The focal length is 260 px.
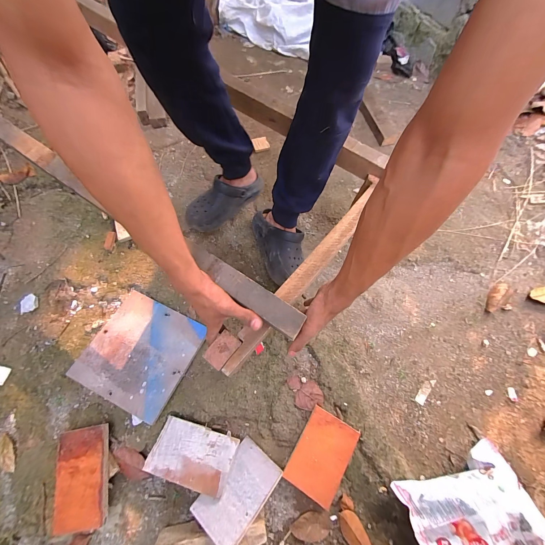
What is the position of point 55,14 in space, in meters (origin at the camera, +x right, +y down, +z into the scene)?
(-0.148, -0.176, 0.178)

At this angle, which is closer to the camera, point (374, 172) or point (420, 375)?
point (374, 172)

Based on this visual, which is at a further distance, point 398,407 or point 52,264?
point 52,264

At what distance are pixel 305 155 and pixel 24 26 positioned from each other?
46.7 cm

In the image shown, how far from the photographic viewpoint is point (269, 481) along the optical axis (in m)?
0.56

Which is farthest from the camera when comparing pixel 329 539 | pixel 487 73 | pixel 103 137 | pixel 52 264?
pixel 52 264

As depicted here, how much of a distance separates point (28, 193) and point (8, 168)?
15.3cm

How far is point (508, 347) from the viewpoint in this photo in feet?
2.33

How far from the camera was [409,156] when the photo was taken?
0.24m

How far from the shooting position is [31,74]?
0.20 meters

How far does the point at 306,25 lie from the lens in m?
1.14

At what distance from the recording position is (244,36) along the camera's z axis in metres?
1.28

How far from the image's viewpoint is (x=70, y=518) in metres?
0.53

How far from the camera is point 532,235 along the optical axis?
829mm

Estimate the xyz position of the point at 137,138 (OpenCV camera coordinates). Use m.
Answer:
(-0.136, -0.134, 0.262)

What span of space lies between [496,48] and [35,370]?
0.97 meters

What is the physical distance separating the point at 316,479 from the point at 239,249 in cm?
60.7

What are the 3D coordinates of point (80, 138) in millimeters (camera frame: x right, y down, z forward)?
(-168, -117, 229)

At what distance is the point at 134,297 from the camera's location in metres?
0.72

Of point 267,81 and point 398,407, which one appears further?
point 267,81

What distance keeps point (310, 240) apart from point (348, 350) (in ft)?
1.17

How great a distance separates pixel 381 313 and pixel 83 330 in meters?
0.82

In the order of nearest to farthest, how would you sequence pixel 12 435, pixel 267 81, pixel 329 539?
pixel 329 539 → pixel 12 435 → pixel 267 81
